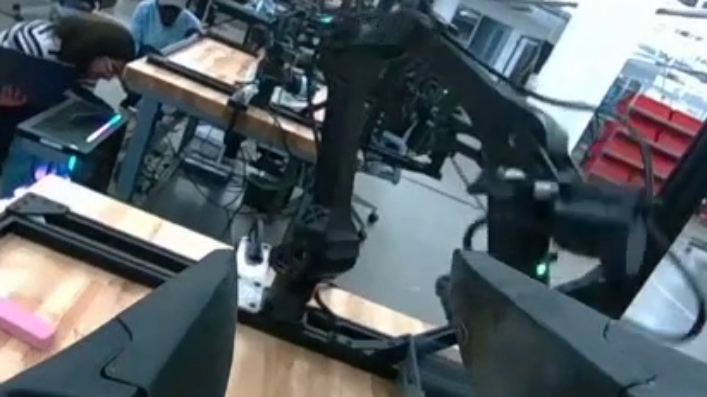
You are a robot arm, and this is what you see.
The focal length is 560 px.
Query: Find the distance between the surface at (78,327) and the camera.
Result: From the lens, the surface at (78,327) is about 58.0 cm away.
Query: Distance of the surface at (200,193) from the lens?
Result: The distance between the lens and the surface at (200,193) is 258.1 cm.
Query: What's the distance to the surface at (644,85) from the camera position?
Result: From the lens, the surface at (644,85) is about 499.6 cm away.
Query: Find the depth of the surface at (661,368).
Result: The scene depth at the surface at (661,368) is 6.7 cm.
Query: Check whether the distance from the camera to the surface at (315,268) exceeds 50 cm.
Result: Yes
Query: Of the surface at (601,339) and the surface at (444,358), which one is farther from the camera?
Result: Seen from the camera, of the surface at (444,358) and the surface at (601,339) the further one is the surface at (444,358).
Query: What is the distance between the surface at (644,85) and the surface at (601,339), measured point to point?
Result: From the surface at (644,85) to the surface at (601,339) it is 559.0 cm.
